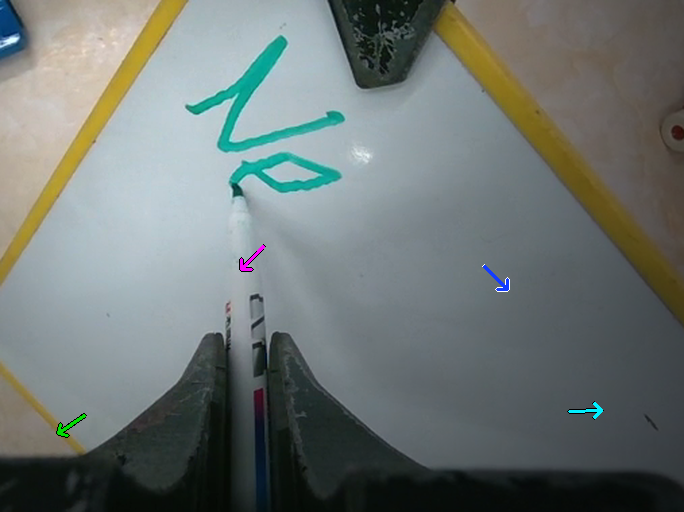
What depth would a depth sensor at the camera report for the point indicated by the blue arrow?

Maybe 16.4 centimeters.

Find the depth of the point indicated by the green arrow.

Somewhere near 30.1 centimeters.

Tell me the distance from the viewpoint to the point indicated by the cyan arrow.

The depth is 17.2 centimeters.

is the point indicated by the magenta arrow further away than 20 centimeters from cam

no

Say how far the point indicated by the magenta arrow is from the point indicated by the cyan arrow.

roughly 10.8 centimeters

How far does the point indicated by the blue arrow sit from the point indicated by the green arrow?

The distance is about 25.8 centimeters.

